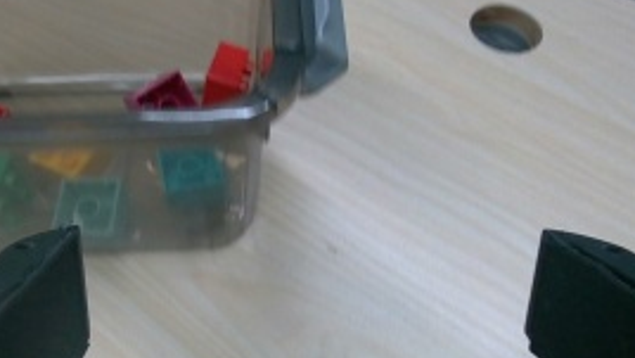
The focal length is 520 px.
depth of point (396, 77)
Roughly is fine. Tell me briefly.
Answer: From the lens, point (396, 77) is about 0.36 m away.
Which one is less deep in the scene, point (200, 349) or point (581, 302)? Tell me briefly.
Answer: From the camera's viewpoint, the closer of point (200, 349) and point (581, 302) is point (581, 302).
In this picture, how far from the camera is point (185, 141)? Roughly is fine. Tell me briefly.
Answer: Point (185, 141) lies at roughly 0.16 m from the camera.
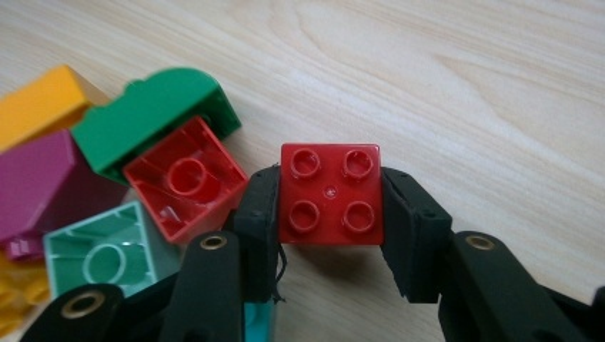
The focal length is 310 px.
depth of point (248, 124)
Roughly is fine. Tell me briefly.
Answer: From the lens, point (248, 124) is about 0.13 m away.
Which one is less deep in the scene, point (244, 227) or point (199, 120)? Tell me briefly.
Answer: From the camera's viewpoint, the closer of point (244, 227) and point (199, 120) is point (244, 227).
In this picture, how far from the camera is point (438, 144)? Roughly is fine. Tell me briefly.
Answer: Point (438, 144) lies at roughly 0.13 m from the camera.
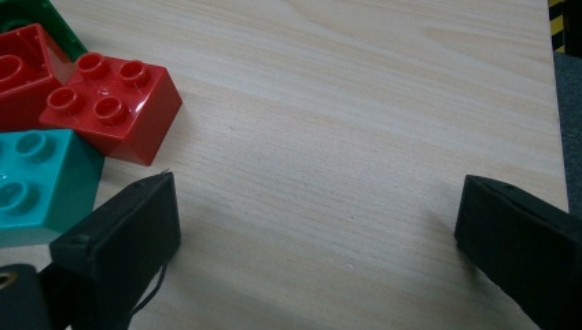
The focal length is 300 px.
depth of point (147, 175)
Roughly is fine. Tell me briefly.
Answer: From the lens, point (147, 175) is about 0.11 m away.
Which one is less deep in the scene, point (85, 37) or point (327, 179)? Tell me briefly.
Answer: From the camera's viewpoint, the closer of point (85, 37) and point (327, 179) is point (327, 179).
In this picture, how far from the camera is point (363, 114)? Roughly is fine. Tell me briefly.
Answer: Point (363, 114) lies at roughly 0.12 m from the camera.
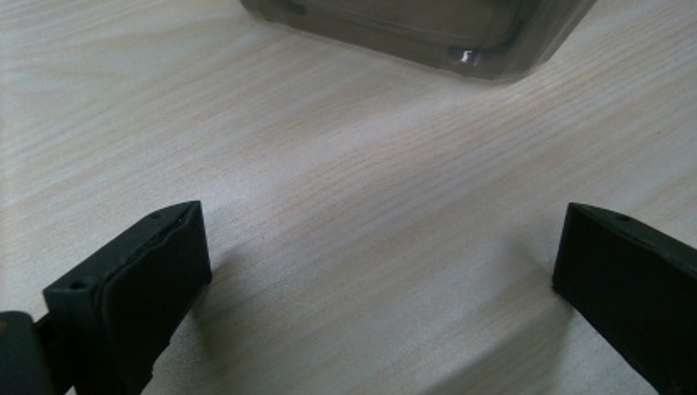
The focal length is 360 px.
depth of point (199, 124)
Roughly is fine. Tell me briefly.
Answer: From the lens, point (199, 124) is about 0.13 m away.
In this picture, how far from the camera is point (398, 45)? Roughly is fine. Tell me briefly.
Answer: Point (398, 45) lies at roughly 0.14 m from the camera.
